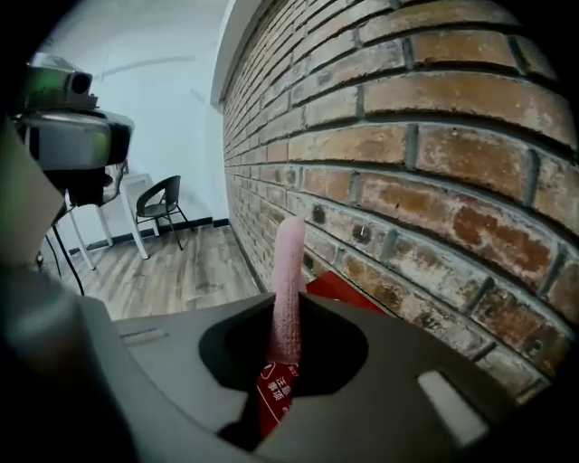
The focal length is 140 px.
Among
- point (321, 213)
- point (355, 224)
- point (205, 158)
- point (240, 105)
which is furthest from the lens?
point (205, 158)

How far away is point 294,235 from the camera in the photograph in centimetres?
12.1

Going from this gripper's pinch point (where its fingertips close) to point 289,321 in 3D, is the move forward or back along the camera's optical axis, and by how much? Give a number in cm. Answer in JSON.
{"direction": "back", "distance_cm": 3.2}

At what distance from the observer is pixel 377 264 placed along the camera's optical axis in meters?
0.159

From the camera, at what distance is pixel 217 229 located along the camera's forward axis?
5.058 feet

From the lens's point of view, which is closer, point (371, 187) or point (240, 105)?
point (371, 187)

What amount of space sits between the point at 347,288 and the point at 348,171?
162 mm

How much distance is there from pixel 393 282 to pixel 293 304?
14.2 centimetres

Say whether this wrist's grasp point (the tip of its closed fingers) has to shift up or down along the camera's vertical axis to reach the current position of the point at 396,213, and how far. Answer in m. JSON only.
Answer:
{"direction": "up", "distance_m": 0.068}

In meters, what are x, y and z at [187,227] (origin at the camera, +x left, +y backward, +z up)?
(1.299, -1.492, -0.003)

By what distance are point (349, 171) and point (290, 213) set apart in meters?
0.181

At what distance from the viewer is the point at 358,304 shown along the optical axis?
14.7 centimetres

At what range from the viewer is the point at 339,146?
173mm

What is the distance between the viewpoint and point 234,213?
3.754ft

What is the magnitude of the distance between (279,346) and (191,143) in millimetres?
1818

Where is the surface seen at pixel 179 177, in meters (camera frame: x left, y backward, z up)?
(1.090, -1.084, 0.488)

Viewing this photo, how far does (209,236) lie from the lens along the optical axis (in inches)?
53.96

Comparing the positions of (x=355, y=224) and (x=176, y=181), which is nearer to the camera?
(x=355, y=224)

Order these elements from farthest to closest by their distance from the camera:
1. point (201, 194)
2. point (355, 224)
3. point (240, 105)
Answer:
1. point (201, 194)
2. point (240, 105)
3. point (355, 224)

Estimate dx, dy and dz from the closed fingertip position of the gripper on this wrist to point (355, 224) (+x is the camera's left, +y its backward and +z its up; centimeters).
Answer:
(-9.9, -7.4, 5.7)

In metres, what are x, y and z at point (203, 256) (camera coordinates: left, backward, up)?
(0.756, -1.054, -0.253)

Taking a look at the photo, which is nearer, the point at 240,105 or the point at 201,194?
the point at 240,105

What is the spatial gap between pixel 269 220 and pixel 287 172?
19.4 cm

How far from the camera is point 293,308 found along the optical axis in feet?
0.264

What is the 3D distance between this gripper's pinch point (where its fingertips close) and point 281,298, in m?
0.022

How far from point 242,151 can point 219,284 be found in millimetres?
815

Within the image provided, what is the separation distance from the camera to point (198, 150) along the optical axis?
121.8 centimetres
